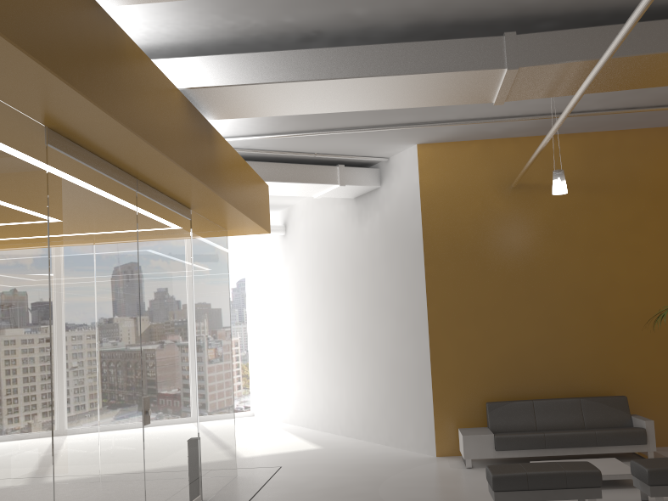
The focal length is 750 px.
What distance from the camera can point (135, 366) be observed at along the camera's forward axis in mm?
6540

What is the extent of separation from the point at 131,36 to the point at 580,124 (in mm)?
6324

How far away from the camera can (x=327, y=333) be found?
1393 cm

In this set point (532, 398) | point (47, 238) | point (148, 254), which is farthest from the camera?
point (532, 398)

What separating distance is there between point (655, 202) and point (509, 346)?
292 cm

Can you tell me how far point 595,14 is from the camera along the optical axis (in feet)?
22.1

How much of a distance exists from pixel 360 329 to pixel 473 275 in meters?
2.68

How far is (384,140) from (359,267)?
2.73 meters

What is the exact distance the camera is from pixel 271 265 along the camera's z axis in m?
16.7

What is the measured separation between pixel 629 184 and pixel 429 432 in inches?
179

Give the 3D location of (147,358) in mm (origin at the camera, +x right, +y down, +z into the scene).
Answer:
(-1693, 983, 6851)

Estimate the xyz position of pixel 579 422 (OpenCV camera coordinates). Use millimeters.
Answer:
(3273, 2293, 9896)

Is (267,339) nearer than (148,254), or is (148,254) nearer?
(148,254)

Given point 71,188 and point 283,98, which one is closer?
point 71,188

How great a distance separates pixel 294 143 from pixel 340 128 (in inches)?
35.4

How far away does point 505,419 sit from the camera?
10.0m

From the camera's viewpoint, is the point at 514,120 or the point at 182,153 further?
the point at 514,120

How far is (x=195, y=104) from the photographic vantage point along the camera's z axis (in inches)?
287

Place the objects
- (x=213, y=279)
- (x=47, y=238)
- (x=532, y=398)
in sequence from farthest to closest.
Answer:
(x=532, y=398), (x=213, y=279), (x=47, y=238)

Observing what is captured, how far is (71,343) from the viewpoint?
5342 millimetres

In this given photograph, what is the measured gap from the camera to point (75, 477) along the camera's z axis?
17.2 ft

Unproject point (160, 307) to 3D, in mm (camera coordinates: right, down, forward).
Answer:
(-1676, 556, 7325)

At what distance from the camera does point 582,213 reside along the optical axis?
1068 centimetres
